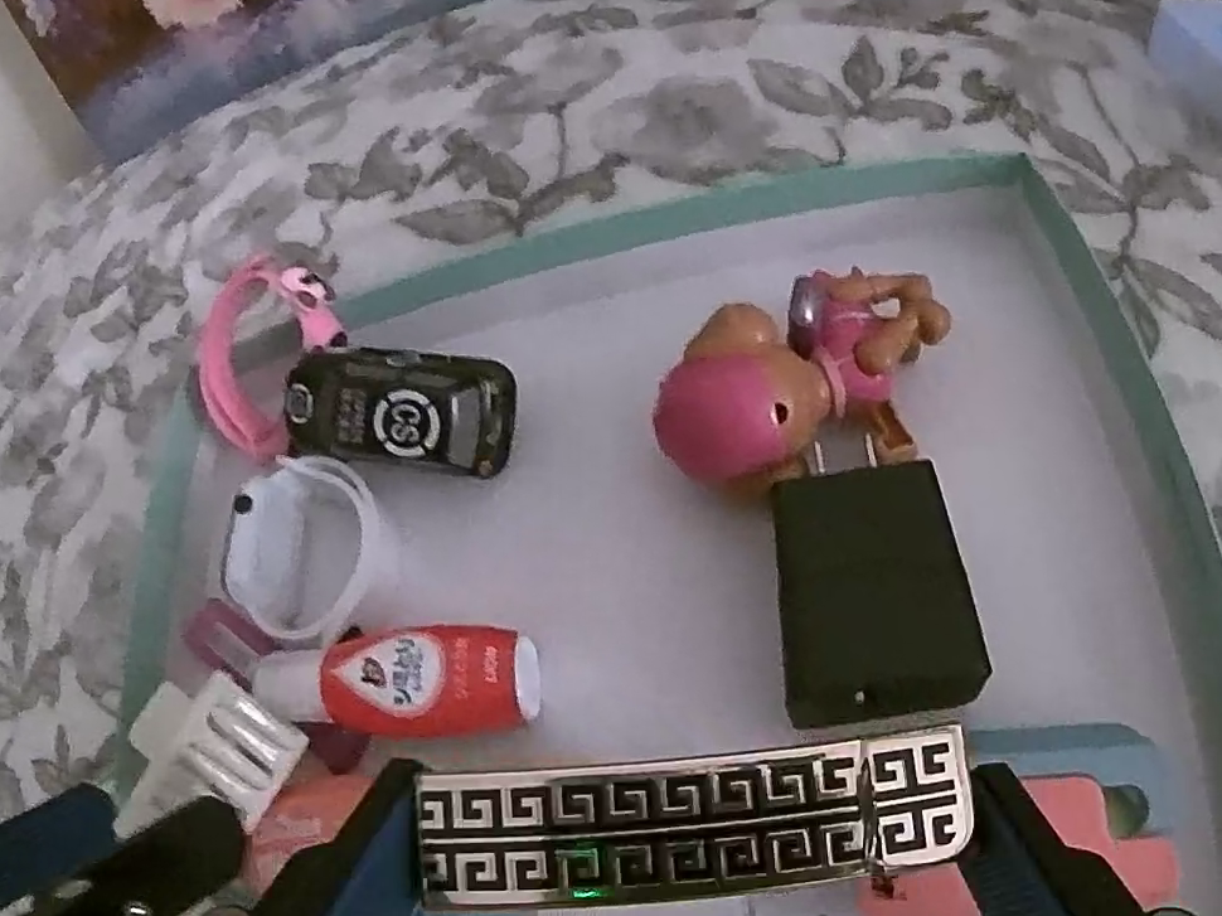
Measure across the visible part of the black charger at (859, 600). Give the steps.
Real size ≈ 3.9 cm
Opposite edges: (780, 613), (969, 583)
Apparent size = √((969 − 780)² + (613 − 583)²) = 191 px
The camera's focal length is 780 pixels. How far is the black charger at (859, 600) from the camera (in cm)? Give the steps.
Distance = focal length × real size ÷ apparent size = 780 × 3.9 ÷ 191 = 15.9 cm
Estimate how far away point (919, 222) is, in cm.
21.2
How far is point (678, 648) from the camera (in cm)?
18.7
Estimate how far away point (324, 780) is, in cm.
17.7
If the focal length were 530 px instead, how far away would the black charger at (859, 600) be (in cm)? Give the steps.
Distance = focal length × real size ÷ apparent size = 530 × 3.9 ÷ 191 = 10.8 cm
